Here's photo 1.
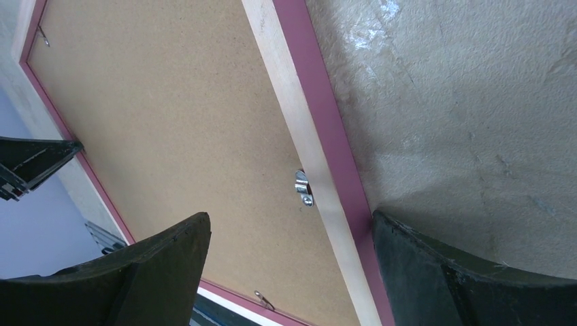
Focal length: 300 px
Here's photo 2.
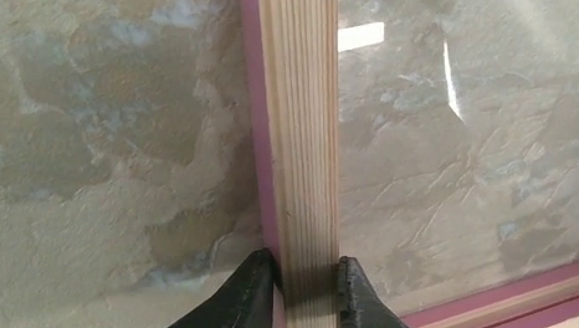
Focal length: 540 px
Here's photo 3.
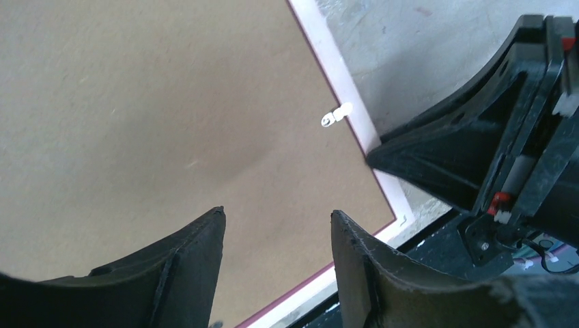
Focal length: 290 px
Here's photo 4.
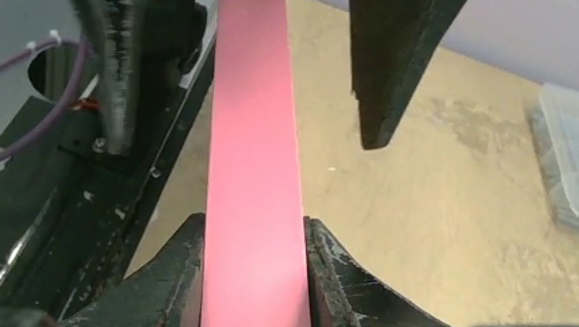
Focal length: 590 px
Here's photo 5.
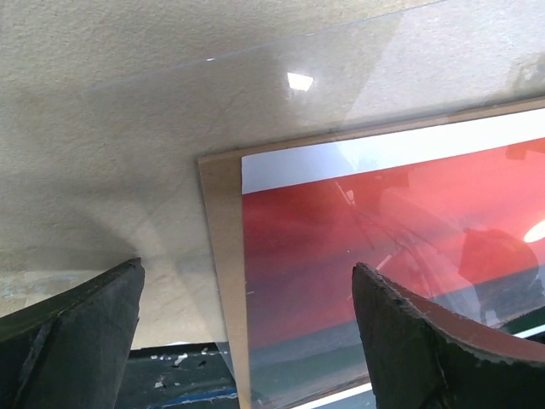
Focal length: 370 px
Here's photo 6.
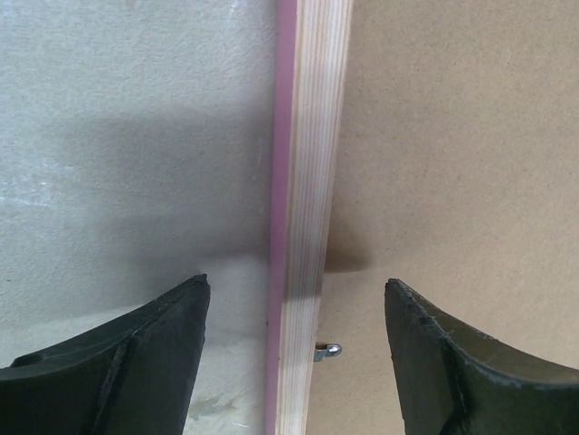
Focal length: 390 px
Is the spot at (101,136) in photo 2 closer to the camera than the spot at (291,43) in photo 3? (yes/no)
Yes

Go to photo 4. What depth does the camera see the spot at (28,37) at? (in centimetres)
57.5 cm

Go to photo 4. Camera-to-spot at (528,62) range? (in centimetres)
79.8 cm

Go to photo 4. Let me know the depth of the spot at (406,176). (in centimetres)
61.0 cm

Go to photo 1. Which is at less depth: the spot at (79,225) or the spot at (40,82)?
The spot at (40,82)

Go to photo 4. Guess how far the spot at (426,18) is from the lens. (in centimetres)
16.2 cm

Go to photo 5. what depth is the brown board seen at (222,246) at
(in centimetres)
15.3 cm

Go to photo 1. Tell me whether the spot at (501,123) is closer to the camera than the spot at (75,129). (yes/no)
Yes

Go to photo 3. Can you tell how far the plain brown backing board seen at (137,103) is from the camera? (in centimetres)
18.5 cm

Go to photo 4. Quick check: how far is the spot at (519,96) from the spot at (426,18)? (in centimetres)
66.4 cm

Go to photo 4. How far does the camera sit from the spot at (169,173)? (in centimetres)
52.7 cm

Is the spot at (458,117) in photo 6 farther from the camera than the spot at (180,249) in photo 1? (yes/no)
Yes

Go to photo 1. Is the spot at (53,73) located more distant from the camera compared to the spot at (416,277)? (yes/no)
Yes

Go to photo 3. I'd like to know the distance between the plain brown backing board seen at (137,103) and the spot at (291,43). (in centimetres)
10.9 cm

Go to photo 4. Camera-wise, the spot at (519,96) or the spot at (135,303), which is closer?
The spot at (135,303)

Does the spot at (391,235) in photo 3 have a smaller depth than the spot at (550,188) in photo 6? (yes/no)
No

